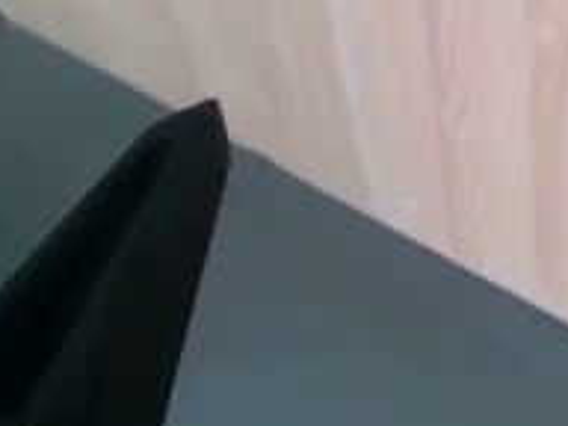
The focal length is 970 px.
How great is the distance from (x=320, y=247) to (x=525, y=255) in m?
0.284

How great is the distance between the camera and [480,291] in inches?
43.33

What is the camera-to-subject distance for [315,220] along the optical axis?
120.0cm

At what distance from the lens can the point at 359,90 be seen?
96.2cm

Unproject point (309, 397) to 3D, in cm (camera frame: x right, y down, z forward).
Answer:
(3.4, 20.1, 107.4)

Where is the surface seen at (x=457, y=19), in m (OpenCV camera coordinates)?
(0.144, -0.158, 0.787)

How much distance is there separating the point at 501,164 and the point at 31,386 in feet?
2.704

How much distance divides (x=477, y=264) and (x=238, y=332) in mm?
283

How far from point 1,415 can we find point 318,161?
1.039 meters

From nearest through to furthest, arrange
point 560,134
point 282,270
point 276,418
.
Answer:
point 560,134 < point 276,418 < point 282,270

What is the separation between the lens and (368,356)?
108.5cm

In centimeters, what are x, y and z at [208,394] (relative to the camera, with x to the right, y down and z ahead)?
(-7.3, 19.8, 110.1)

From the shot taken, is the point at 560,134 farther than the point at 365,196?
No

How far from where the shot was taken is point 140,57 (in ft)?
4.098

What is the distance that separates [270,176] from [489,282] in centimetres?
31.6

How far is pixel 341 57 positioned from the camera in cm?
94.4

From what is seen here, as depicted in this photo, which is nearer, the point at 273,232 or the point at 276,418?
the point at 276,418

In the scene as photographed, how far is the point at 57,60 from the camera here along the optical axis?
4.675ft

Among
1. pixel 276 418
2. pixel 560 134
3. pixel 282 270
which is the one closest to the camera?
pixel 560 134

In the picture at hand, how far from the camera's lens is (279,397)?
108.1cm

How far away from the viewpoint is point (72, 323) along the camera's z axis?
102 mm

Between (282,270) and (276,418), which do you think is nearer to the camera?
(276,418)
